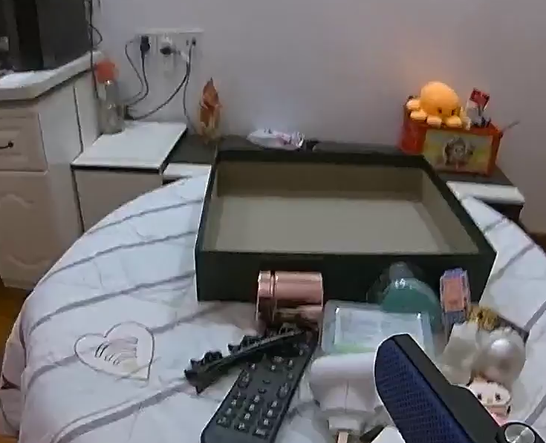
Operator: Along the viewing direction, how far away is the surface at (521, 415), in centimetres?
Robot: Looks like 29.8 cm.
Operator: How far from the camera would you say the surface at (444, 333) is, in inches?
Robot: The depth is 15.2 in.
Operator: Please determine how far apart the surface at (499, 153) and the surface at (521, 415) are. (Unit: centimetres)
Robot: Straight line: 160.6 cm.
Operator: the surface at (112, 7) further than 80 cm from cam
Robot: Yep.
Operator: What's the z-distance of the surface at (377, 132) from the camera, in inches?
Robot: 65.4 in or so.
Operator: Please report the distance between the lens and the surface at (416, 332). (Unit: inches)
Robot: Approximately 13.5 in.
